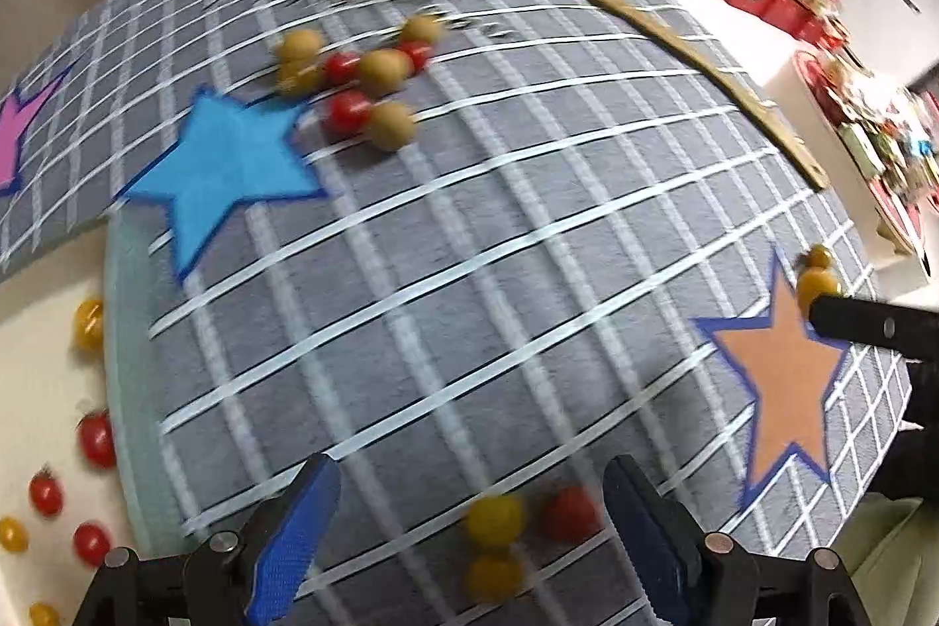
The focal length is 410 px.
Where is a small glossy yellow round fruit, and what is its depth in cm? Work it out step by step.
Location: (493, 517)
Edge pixels: (465, 521), (524, 521)
Size in the image = 524 - 465 = 59 px
Real size ≈ 2.2 cm
Depth = focal length × real size / size in the image = 410 × 2.2 / 59 = 15.3 cm
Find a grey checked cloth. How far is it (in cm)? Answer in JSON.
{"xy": [467, 323], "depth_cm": 16.8}
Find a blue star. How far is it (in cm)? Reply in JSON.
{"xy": [232, 156], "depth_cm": 16.8}
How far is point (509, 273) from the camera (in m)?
0.175
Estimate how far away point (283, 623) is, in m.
0.131
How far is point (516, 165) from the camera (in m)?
0.187
